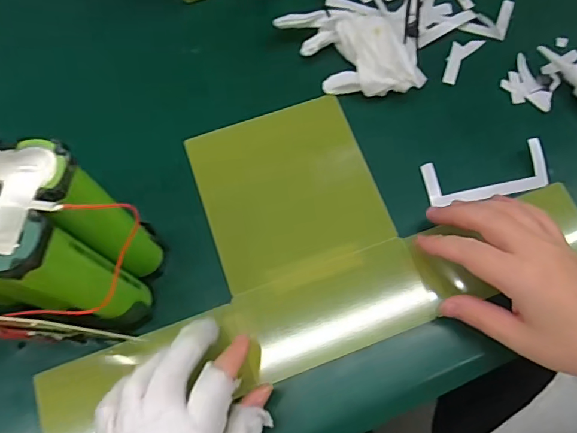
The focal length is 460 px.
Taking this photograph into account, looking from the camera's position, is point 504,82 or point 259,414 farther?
point 504,82

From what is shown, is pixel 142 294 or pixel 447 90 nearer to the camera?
pixel 142 294

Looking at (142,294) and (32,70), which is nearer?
(142,294)

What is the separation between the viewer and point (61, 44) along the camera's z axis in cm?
44.3

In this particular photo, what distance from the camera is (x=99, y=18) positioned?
453mm

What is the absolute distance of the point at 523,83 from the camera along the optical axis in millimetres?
381

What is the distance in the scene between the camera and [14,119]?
1.353 feet

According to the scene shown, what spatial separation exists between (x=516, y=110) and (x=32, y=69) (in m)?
0.415

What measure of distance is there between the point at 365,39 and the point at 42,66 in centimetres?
27.8

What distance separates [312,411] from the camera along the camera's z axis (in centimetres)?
30.5

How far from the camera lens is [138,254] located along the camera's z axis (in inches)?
12.76

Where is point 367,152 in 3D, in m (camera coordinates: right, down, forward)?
(0.067, -0.051, 0.374)

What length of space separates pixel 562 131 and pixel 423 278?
174mm

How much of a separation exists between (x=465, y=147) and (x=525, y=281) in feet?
0.480

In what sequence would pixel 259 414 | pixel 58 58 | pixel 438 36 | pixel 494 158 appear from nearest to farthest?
pixel 259 414 → pixel 494 158 → pixel 438 36 → pixel 58 58

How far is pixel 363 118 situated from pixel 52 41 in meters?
0.281

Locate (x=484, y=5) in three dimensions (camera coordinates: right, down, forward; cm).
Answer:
(18.2, -19.2, 41.4)

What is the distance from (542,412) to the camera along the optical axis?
424 mm

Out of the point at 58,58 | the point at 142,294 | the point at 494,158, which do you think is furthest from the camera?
the point at 58,58

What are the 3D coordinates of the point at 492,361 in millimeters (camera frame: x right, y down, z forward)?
(141, 100, 295)

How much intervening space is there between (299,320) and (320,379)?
0.148 feet

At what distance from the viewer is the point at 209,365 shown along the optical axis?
277 millimetres

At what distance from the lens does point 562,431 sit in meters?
0.417
